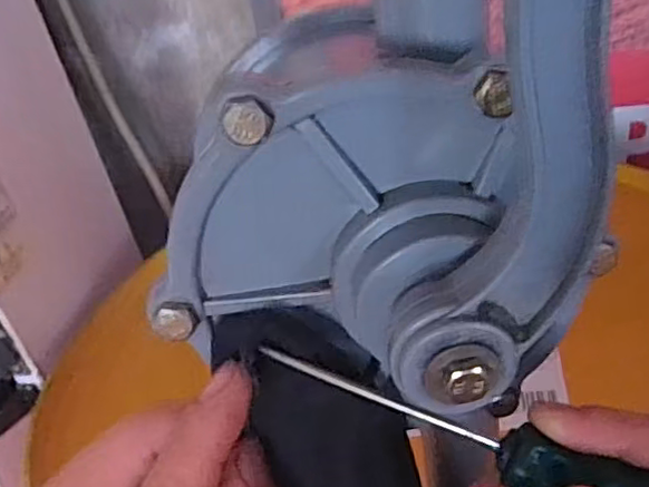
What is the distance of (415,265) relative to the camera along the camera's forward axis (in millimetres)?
170

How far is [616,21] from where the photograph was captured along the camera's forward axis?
70.8cm

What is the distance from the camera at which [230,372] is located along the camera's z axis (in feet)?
0.599

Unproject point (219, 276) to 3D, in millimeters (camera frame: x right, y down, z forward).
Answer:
(-24, 10, 191)

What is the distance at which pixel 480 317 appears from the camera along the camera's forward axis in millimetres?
151

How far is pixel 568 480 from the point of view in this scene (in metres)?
0.158

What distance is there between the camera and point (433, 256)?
169mm

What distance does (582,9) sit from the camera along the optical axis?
0.123m

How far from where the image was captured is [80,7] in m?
0.807

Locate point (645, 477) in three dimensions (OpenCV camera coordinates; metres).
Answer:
(0.081, 0.060, 0.160)

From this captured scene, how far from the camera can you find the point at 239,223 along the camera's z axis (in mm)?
184

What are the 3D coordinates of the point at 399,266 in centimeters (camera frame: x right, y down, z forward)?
(2.0, 0.7, 17.1)
